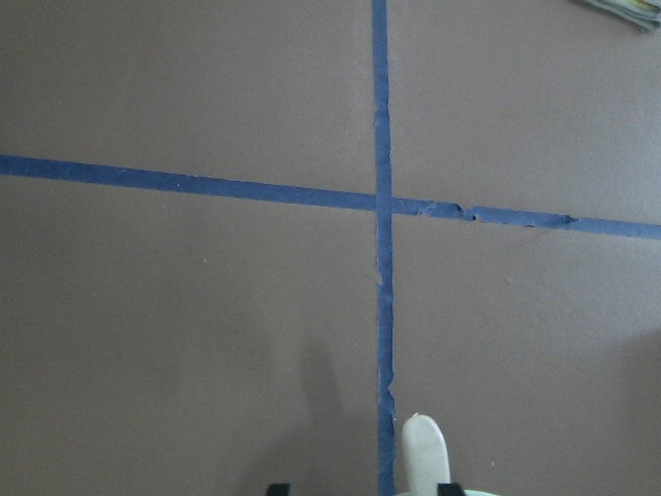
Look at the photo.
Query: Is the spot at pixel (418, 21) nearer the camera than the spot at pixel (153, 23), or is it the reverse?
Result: Of the spot at pixel (418, 21) and the spot at pixel (153, 23), the lower depth value goes to the spot at pixel (153, 23).
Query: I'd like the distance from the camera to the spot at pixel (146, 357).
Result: The camera is separated from the spot at pixel (146, 357) by 9.1 inches.
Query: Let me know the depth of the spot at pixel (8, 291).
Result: The spot at pixel (8, 291) appears at a camera distance of 8.7 inches.
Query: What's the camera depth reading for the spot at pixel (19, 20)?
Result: The distance between the lens and the spot at pixel (19, 20) is 9.7 inches.
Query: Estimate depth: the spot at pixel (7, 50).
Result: In camera coordinates, the spot at pixel (7, 50) has a depth of 9.5 inches.
